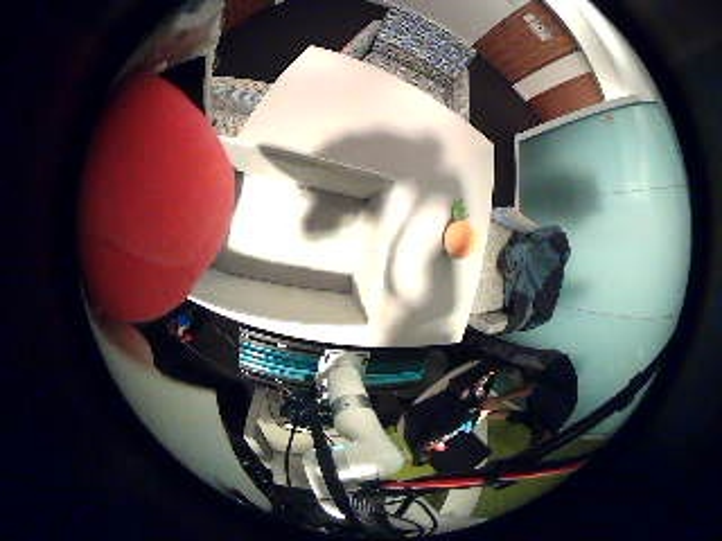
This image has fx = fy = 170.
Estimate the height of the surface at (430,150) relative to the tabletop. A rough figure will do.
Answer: 0 cm.
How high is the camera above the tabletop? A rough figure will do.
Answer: 38 cm.
